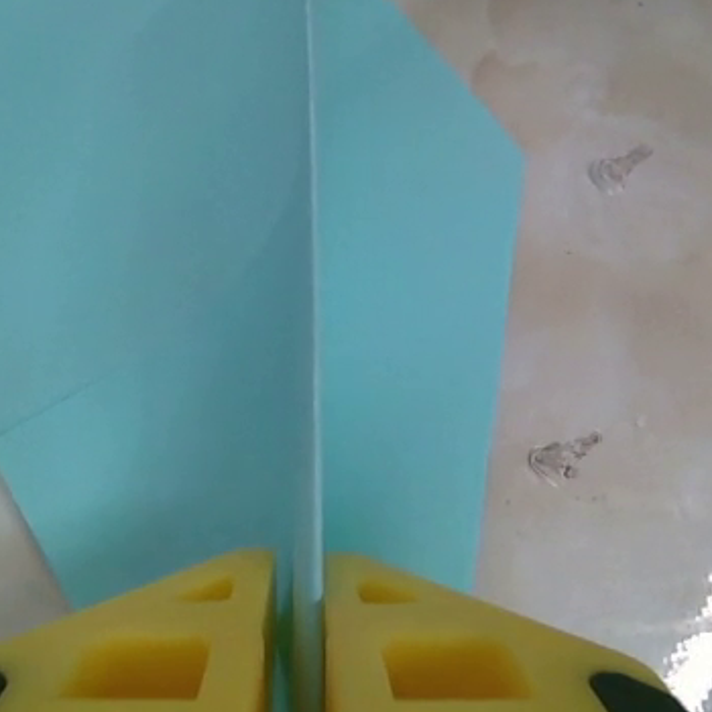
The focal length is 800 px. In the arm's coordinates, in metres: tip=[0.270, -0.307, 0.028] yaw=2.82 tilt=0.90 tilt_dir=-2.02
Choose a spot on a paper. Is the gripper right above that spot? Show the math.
Paper: at (194, 208)
Going straight down, the gripper lands at: (287, 596)
Error right in the image ≈ -0.015 m
Error up in the image ≈ 0.057 m
Image right, in the arm's axes = (cos(yaw), sin(yaw)) = (cos(2.82), sin(2.82)) = (-0.949, 0.316)
Image up, in the arm's axes = (-sin(yaw), cos(yaw)) = (-0.316, -0.949)
Move = error right × image right + error up × image up = -0.015 × (-0.949, 0.316) + 0.057 × (-0.316, -0.949) = (-0.004, -0.059) m
Goal = tip + move = (0.270, -0.307) + (-0.004, -0.059) = (0.266, -0.366) m
Length of the move = √((-0.004)² + (-0.059)²) = 0.059 m
Lined up (within 0.02 m)? 0.059 ≥ 0.02, so no
